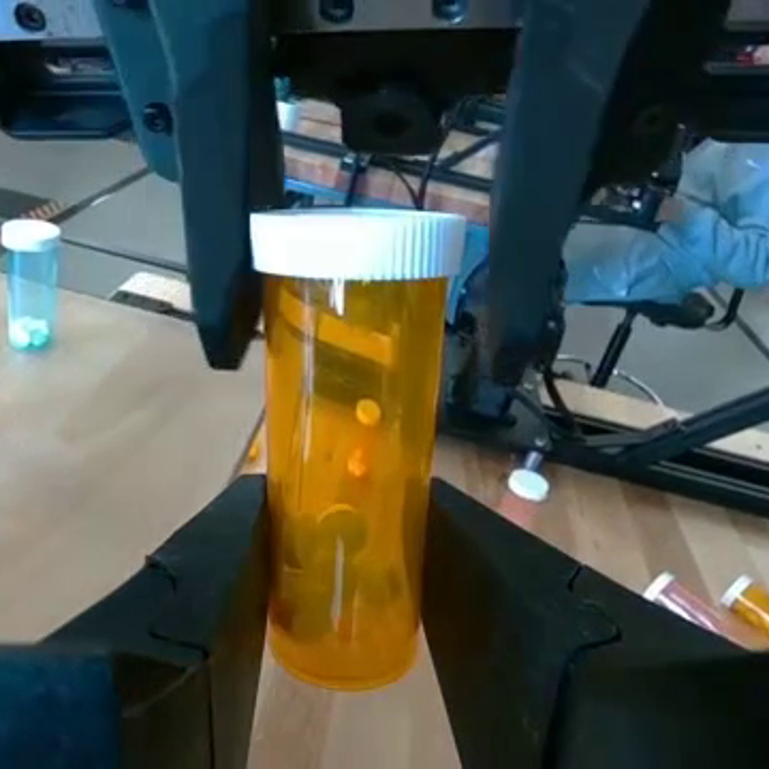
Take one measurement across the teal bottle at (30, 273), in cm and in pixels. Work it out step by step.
Actual size ≈ 6.6 cm
Edges: (30, 221), (30, 351)
Size in pixels = 351 − 221 = 130 px
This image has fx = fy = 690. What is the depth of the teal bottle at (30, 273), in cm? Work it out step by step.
Distance = focal length × actual size ÷ size in pixels = 690 × 6.6 ÷ 130 = 35.0 cm
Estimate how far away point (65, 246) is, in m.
2.916
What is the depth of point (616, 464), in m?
0.615
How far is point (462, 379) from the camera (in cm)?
62.6
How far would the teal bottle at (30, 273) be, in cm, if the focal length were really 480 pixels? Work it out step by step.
Distance = focal length × actual size ÷ size in pixels = 480 × 6.6 ÷ 130 = 24.4 cm
